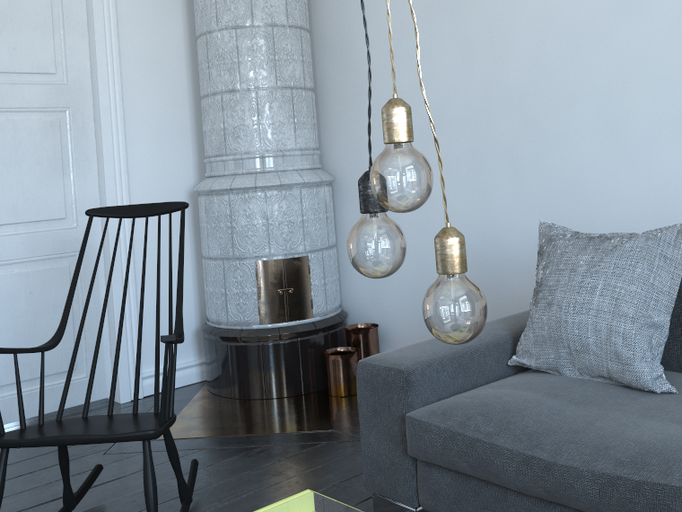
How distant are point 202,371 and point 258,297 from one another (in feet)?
2.33

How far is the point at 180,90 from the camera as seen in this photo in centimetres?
423

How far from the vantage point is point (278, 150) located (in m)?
3.90

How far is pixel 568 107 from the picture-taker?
3.11m

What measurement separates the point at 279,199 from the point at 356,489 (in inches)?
60.9

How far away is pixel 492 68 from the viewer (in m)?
3.37

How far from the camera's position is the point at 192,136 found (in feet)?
14.1

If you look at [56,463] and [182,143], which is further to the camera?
[182,143]

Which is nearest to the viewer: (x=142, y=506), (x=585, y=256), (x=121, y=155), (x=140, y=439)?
(x=140, y=439)

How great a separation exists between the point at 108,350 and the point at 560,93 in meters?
2.53

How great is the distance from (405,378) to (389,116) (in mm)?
1556

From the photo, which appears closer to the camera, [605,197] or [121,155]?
[605,197]

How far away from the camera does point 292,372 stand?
3927 mm

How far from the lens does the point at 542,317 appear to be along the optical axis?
251 centimetres

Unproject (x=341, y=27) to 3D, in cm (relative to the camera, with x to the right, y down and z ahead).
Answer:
(0, -120, 406)

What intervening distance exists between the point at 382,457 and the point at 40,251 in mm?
2172

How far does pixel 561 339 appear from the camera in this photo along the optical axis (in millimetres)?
2440

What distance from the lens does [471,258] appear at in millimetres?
3610

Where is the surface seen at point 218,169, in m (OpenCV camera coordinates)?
(-0.62, -0.44, 3.96)

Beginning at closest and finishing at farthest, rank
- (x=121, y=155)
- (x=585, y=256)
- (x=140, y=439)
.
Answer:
(x=140, y=439) → (x=585, y=256) → (x=121, y=155)

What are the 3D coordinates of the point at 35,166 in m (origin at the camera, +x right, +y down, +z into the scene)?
(-1.48, -0.43, 3.80)

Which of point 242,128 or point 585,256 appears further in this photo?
point 242,128

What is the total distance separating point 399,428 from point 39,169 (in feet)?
7.70
